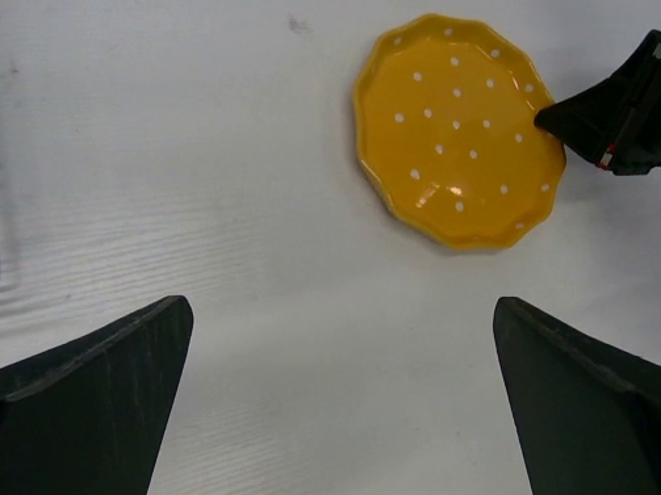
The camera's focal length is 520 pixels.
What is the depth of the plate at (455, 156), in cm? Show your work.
Real size ≈ 19.2 cm
Opposite edges: (399, 29), (516, 240)
Apparent size = √((516 − 399)² + (240 − 29)²) = 241 px
Depth = focal length × real size ÷ apparent size = 520 × 19.2 ÷ 241 = 41.4 cm
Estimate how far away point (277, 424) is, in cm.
34.0
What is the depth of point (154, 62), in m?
0.34
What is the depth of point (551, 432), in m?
0.11
